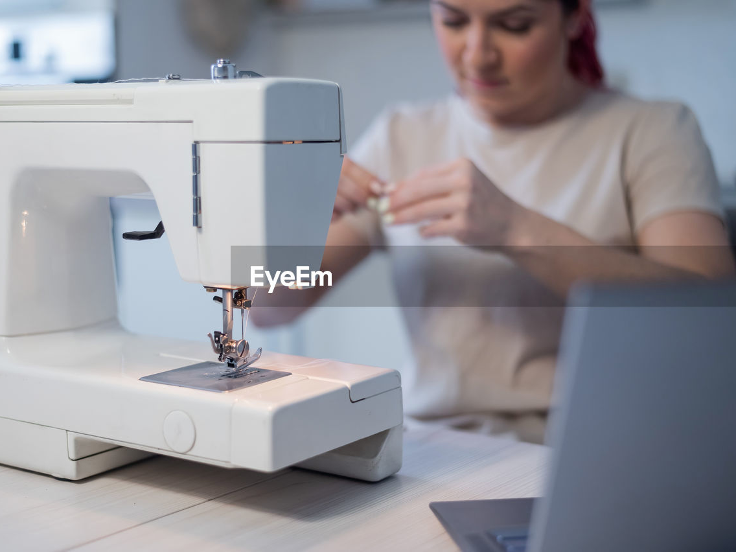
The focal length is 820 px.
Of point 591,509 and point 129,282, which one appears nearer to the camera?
point 591,509

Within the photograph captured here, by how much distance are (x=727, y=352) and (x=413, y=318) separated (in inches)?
43.4

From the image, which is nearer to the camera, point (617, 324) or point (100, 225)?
point (617, 324)

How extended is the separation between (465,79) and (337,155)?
2.36ft

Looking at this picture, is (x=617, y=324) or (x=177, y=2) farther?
(x=177, y=2)

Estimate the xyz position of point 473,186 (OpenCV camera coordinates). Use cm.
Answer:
(15, -12, 113)

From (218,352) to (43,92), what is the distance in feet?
1.03

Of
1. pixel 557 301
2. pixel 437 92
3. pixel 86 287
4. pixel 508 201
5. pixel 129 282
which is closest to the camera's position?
pixel 86 287

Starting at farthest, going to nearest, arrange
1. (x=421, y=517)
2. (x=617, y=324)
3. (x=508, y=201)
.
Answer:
1. (x=508, y=201)
2. (x=421, y=517)
3. (x=617, y=324)

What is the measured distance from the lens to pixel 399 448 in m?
0.80

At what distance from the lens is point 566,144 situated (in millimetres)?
1463

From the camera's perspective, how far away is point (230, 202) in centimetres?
71

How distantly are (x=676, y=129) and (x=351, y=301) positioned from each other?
170cm

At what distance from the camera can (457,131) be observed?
5.16ft

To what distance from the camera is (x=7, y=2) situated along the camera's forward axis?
241cm

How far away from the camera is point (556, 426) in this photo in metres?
0.43

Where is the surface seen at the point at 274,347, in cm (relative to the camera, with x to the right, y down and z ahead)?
(-31, 24, 274)

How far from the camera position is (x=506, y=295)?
56.7 inches

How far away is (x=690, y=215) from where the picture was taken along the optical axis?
4.23ft

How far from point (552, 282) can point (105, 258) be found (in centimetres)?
68

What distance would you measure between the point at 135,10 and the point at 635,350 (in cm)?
234

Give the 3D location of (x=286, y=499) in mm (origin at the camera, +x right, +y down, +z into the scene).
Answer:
(-74, 203, 742)

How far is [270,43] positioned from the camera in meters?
3.10
